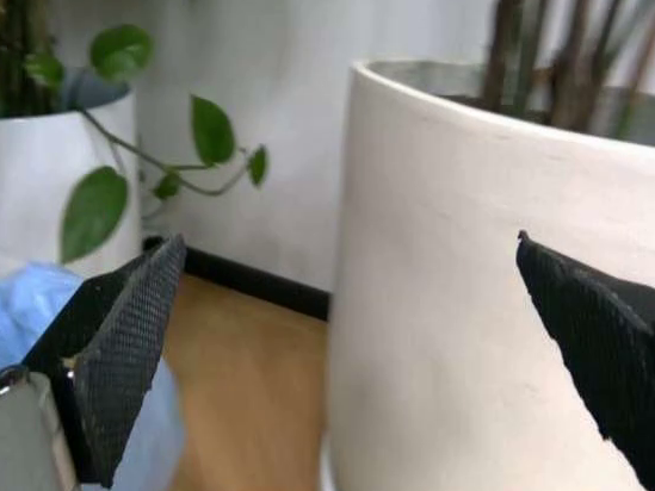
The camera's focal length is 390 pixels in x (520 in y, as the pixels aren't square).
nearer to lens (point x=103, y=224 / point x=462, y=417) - point x=462, y=417
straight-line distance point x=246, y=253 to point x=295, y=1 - 45.3 cm
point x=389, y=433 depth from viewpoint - 34.9 cm
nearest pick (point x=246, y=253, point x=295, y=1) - point x=295, y=1
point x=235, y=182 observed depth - 91.5 cm
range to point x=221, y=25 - 82.2 cm
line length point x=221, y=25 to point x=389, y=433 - 73.7 cm
